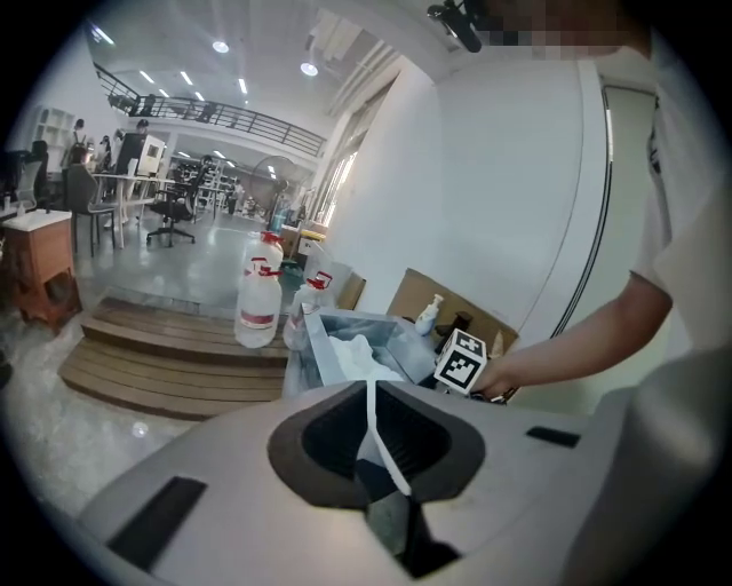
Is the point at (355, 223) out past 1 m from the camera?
yep
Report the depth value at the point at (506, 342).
0.48 m
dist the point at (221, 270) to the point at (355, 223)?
1.48 m
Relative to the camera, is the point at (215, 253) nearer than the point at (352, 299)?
nope
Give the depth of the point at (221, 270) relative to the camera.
1.49 m
